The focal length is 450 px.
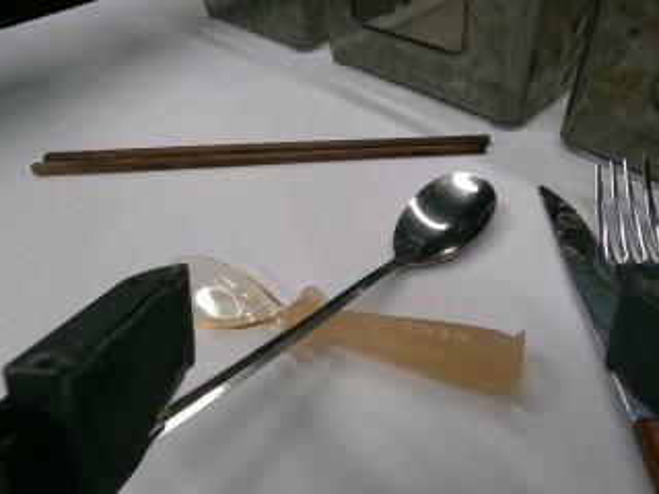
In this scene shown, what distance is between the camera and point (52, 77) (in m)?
0.367

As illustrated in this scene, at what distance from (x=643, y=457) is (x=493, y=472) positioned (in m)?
0.040

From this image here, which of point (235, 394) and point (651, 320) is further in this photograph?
point (235, 394)

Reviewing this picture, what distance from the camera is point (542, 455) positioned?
121 millimetres

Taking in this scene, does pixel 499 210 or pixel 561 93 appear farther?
pixel 561 93

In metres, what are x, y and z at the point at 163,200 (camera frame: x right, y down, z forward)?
(-0.083, -0.023, 0.230)

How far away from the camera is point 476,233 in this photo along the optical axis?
174 mm

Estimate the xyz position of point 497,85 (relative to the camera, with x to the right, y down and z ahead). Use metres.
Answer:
(0.082, -0.079, 0.215)

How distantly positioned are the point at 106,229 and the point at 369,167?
0.131 meters

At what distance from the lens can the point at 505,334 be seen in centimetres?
13.4

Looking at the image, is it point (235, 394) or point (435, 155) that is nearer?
point (235, 394)

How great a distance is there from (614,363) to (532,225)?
0.106 m

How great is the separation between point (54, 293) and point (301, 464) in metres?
0.135

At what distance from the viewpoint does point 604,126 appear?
0.610 feet

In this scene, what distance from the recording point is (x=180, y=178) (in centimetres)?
24.2

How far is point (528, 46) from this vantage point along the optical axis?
0.196 m

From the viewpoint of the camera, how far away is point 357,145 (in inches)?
9.02

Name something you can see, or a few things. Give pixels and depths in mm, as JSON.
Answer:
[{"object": "fork", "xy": [622, 206], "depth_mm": 176}, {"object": "knife", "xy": [577, 256], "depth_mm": 162}, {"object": "translucent plastic spoon", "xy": [400, 340], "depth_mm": 142}]
